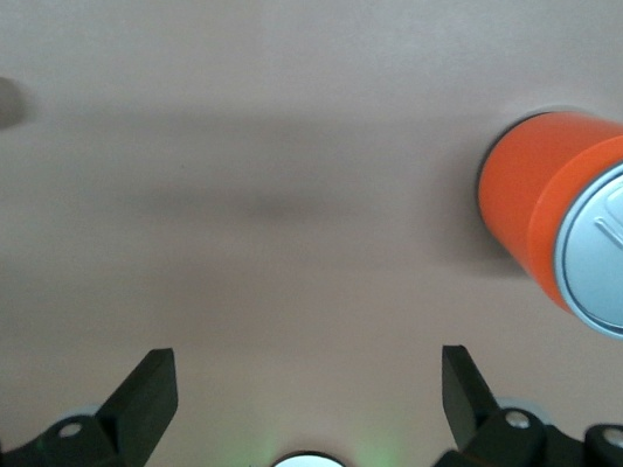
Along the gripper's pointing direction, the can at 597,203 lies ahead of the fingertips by 0.188 meters.
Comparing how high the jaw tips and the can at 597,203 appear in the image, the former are lower.
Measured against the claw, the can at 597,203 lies right.
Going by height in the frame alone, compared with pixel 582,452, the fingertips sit higher.
